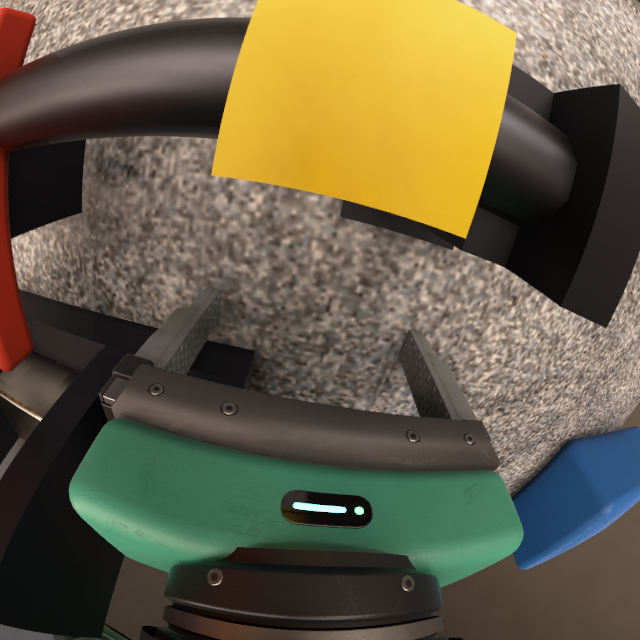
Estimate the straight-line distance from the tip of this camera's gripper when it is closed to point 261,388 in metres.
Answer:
0.062

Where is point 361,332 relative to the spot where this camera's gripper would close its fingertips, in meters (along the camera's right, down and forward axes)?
(0.028, 0.005, 0.003)

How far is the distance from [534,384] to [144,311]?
0.301 metres

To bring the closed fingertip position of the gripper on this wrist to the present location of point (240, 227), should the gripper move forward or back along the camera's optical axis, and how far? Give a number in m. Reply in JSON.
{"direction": "back", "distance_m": 0.027}

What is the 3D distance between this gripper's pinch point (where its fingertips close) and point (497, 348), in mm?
128

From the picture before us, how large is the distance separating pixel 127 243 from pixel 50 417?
0.346 feet

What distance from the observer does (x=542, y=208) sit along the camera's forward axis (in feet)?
0.104

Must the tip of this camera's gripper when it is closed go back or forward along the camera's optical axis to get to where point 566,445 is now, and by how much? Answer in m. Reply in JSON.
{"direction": "forward", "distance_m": 0.072}

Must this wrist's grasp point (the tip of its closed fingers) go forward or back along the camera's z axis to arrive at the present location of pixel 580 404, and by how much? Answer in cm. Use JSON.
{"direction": "forward", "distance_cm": 4.7}

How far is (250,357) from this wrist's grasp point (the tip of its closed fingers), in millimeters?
43

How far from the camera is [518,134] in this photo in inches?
1.00

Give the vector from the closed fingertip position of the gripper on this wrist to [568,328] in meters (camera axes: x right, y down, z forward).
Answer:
(0.197, 0.004, 0.001)

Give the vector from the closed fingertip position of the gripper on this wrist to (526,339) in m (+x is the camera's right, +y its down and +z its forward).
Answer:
(0.152, 0.012, 0.005)

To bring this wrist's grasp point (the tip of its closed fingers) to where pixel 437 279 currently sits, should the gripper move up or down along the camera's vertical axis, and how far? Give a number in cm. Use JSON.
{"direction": "up", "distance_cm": 2.5}

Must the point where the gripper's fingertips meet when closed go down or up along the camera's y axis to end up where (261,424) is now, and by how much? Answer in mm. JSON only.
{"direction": "down", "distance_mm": 23}

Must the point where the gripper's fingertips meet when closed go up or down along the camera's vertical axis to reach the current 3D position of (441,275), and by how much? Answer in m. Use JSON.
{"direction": "up", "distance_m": 0.027}

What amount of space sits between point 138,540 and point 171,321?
9.5 cm

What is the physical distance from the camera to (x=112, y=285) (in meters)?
0.152

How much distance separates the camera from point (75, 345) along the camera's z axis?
140 millimetres

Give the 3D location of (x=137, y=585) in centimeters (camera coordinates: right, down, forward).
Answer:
(-293.1, 426.4, 251.7)
